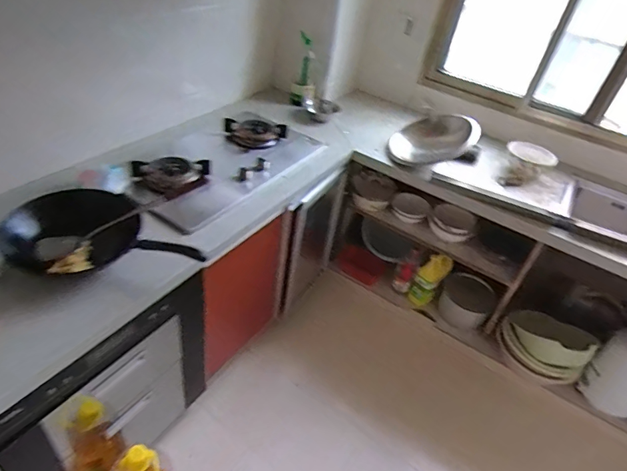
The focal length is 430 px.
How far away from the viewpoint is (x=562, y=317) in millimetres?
1732

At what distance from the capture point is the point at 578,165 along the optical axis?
5.550 ft

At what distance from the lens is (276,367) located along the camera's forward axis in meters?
1.670

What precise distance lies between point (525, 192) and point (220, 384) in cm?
131.3

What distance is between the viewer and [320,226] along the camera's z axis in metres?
1.736

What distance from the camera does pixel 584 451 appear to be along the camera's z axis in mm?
1591

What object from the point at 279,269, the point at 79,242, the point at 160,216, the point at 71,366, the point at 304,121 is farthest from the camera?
the point at 304,121

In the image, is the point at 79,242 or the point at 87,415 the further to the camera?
the point at 87,415

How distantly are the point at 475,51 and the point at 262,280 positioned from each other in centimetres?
132.4

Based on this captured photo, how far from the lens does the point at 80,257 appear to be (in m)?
0.995

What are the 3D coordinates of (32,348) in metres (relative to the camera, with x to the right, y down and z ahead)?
(-0.577, 0.232, 0.857)

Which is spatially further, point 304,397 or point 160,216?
point 304,397

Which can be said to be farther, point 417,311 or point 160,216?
point 417,311

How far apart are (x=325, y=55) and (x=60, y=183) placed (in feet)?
3.908

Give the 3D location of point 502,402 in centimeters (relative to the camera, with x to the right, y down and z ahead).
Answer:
(74.6, 66.0, 172.2)

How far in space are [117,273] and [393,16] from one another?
174.6cm

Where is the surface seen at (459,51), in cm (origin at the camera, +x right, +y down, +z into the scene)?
(63.1, -79.6, 188.1)

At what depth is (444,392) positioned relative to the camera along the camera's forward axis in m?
1.782

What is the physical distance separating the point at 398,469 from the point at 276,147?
1249mm

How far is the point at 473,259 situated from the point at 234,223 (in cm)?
107.0

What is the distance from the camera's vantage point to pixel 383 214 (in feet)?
6.284

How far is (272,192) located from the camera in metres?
1.358

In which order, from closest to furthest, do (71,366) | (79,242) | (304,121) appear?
(71,366), (79,242), (304,121)
